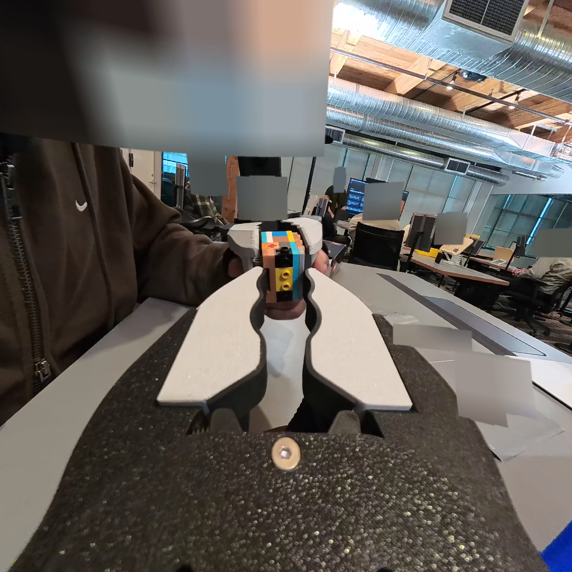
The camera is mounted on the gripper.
(1) Pick the nearer of the spot at pixel (10,295) and the spot at pixel (545,156).
Solution: the spot at pixel (10,295)
(2) How do the spot at pixel (26,239) and the spot at pixel (130,412) compare, which is closer to the camera?
Solution: the spot at pixel (130,412)
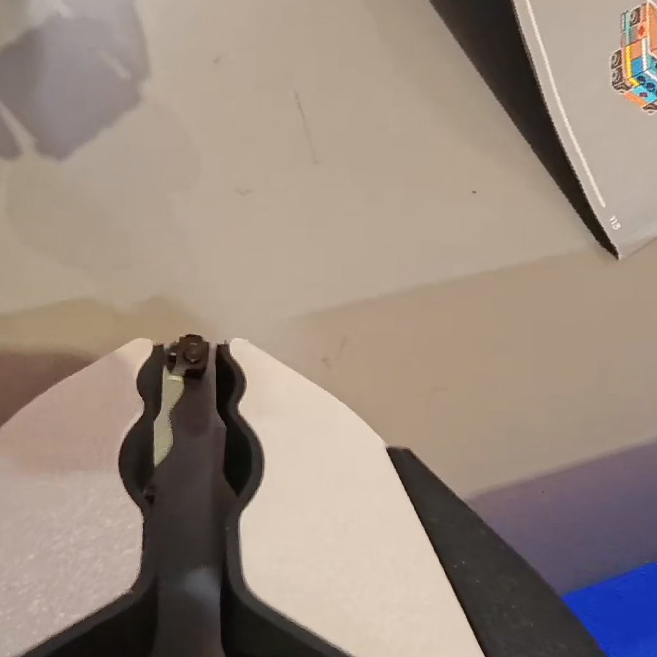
(3) Pick the nearer of the spot at pixel (79,436) and the spot at pixel (620,598).
Solution: the spot at pixel (79,436)
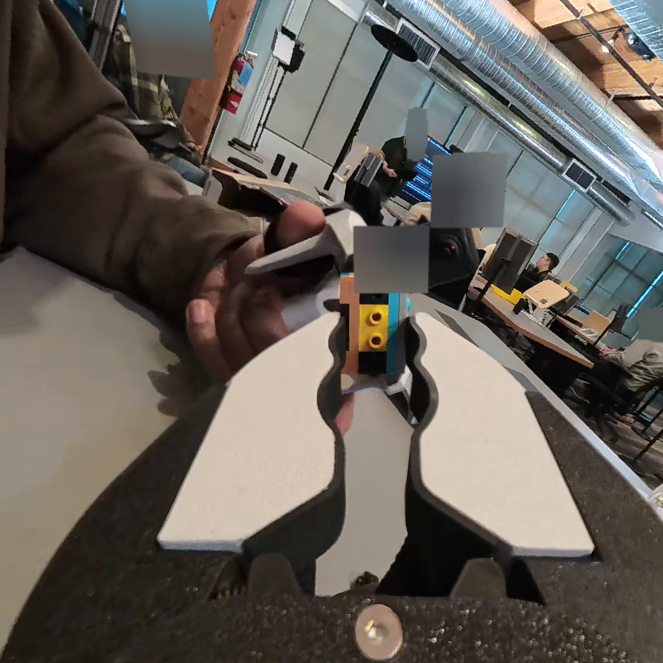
(4) Pick the nearer of the spot at pixel (86,154) and the spot at pixel (574,369).
Solution: the spot at pixel (86,154)
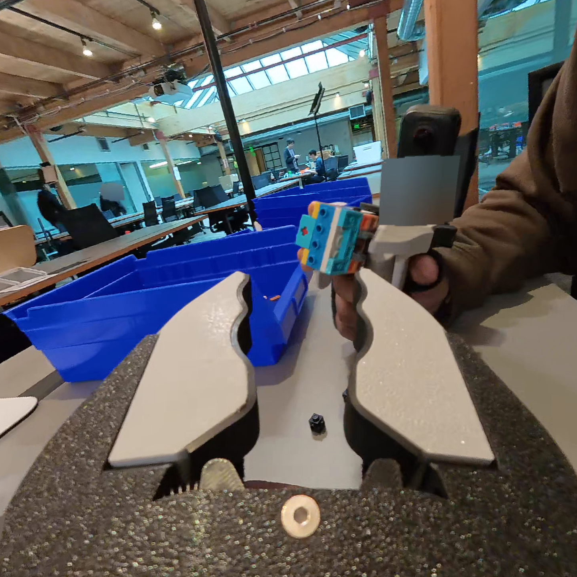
(5) Pick the nearer of the spot at pixel (38,285) and the spot at pixel (129,437).
Solution: the spot at pixel (129,437)
